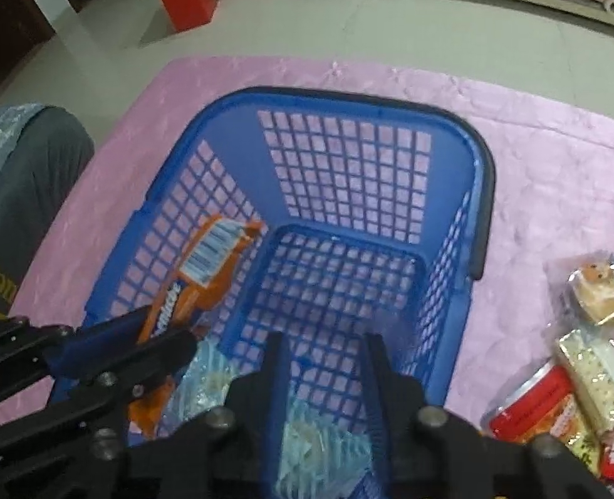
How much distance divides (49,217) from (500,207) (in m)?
0.728

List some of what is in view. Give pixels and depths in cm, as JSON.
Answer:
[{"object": "red-rimmed tub", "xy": [535, 406], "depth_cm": 21.0}]

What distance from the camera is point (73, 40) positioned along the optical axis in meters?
1.818

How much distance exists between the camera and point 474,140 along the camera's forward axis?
0.575 ft

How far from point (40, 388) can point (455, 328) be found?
38.3cm

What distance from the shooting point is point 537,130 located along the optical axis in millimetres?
321

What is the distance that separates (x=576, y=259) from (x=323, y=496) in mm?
261

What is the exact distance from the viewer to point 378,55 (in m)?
1.077

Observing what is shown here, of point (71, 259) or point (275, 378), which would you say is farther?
point (71, 259)

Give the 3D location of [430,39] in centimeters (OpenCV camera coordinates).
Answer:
(39.6, -68.5, 107.2)

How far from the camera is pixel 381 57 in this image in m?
1.067

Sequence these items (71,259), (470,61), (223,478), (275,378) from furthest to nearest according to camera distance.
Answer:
1. (470,61)
2. (71,259)
3. (275,378)
4. (223,478)

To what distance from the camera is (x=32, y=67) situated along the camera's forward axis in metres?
1.856

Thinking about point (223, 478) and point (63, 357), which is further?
point (63, 357)

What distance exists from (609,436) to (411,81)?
0.387 m

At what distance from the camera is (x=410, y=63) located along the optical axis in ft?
3.401

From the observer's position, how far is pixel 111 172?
0.415 metres

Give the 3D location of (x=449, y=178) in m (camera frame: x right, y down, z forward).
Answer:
(0.080, -0.040, 0.204)
